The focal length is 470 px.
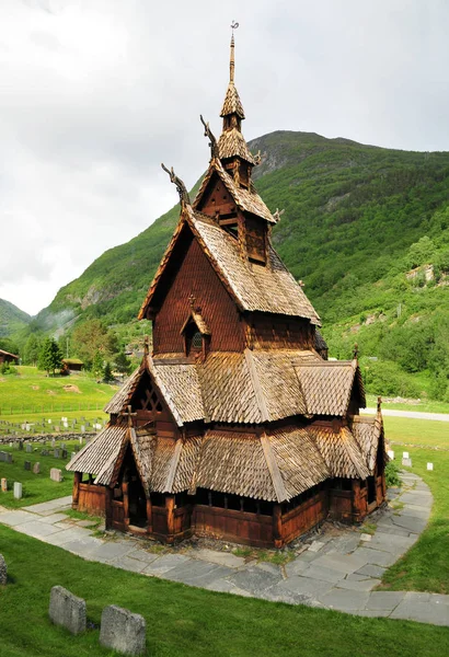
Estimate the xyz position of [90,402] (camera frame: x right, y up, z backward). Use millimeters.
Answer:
(-19985, -11012, -69750)

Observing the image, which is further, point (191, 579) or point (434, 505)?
point (434, 505)

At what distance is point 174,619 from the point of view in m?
11.2

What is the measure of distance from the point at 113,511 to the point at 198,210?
14.7 metres

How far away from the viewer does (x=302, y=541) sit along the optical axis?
1742cm

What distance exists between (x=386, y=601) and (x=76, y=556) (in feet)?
32.0

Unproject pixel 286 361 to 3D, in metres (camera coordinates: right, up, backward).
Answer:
(2.89, -1.56, -21.84)

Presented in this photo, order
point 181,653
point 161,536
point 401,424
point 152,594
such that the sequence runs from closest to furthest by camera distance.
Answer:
1. point 181,653
2. point 152,594
3. point 161,536
4. point 401,424

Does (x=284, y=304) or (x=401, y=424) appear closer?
(x=284, y=304)

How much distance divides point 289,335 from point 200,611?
14068 millimetres

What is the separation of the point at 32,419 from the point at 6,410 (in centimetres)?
1042

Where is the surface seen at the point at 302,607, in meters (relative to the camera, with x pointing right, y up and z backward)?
(2.08, -7.41, -12.45)

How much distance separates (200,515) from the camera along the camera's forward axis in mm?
17422

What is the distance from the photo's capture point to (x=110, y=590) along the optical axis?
1292 cm

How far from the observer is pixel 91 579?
1359cm

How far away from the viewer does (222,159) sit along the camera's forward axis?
23703mm

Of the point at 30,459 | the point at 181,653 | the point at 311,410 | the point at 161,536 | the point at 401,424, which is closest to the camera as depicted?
the point at 181,653

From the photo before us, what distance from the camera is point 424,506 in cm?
2208

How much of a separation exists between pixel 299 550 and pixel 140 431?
7.14 meters

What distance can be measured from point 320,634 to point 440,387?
68502mm

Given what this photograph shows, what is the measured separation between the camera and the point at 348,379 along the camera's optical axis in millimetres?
20703

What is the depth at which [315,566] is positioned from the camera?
607 inches

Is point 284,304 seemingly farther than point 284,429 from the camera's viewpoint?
Yes
